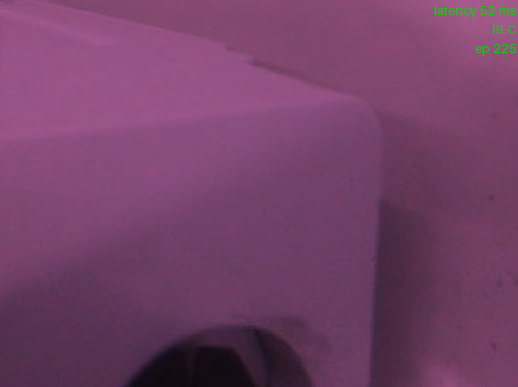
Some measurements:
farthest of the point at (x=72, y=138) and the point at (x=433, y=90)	the point at (x=433, y=90)
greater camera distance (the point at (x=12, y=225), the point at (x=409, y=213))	the point at (x=409, y=213)
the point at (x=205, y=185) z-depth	10 cm
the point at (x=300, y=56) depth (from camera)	16 cm
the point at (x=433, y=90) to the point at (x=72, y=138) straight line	6 cm
